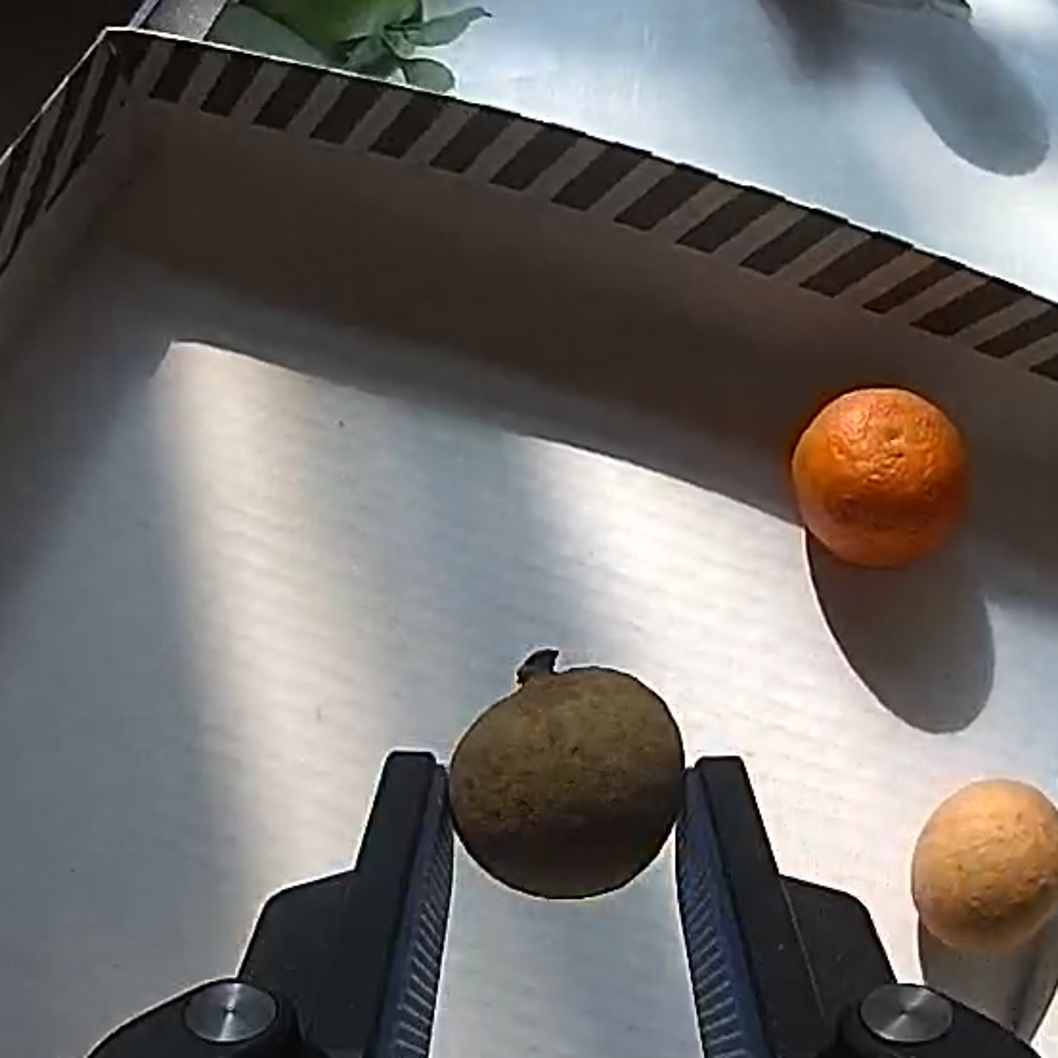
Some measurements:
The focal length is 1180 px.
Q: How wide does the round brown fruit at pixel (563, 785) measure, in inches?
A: Around 0.9 inches.
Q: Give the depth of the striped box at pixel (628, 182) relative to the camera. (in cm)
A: Around 20.7 centimeters.
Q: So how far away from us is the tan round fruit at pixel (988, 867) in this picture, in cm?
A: Around 16.3 centimeters.
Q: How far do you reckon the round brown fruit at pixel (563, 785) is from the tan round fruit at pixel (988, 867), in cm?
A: Around 8.5 centimeters.
